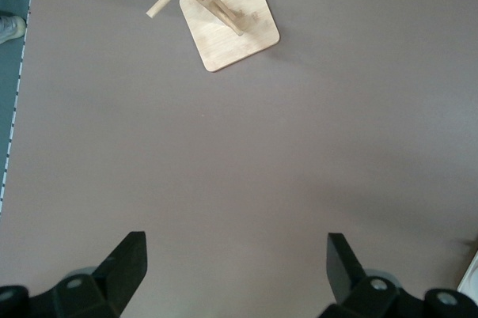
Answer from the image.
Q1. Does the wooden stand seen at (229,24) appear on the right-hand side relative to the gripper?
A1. no

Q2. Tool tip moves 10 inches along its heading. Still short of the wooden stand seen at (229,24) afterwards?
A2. yes

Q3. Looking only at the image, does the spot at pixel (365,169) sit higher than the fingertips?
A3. yes

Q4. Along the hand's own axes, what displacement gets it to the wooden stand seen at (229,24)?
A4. 1.3 inches to the left, 8.2 inches up and 13.7 inches forward

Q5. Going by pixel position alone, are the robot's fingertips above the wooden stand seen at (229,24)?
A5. no

